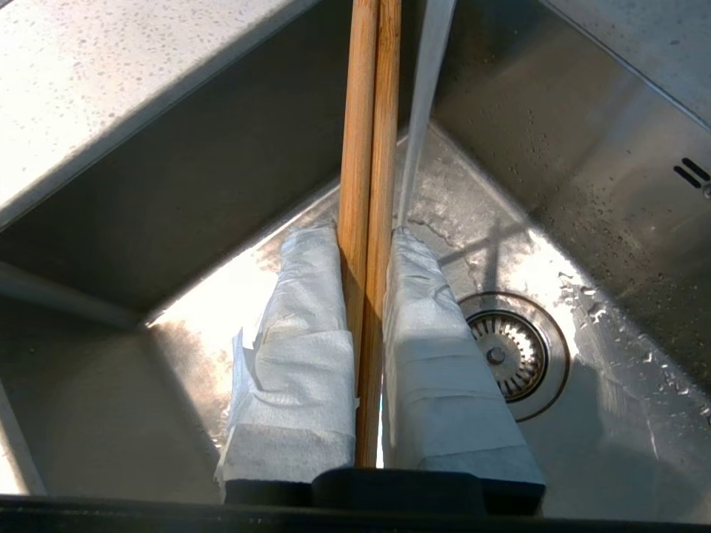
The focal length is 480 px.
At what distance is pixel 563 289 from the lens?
457 millimetres

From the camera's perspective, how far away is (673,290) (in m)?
0.379

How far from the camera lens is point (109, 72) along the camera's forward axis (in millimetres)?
309

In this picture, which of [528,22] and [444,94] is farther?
[444,94]

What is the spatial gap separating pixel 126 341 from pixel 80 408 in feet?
0.419

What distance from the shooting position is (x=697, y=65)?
271 millimetres

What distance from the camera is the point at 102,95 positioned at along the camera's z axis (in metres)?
0.304

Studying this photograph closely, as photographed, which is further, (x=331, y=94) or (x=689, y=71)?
(x=331, y=94)

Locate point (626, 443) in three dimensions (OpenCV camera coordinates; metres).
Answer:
(0.225, 0.148, 0.416)

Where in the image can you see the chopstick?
(367, 111)

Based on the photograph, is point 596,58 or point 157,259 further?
point 157,259

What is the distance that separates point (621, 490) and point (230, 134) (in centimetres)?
42.7

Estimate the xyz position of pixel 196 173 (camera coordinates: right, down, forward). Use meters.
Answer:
(-0.128, -0.075, 0.374)

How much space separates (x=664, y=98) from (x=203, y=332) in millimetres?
415

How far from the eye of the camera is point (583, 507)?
404mm

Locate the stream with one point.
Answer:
(426,88)

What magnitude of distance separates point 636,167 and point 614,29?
95 mm

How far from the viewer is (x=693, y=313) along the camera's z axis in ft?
1.237

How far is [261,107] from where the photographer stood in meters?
0.367
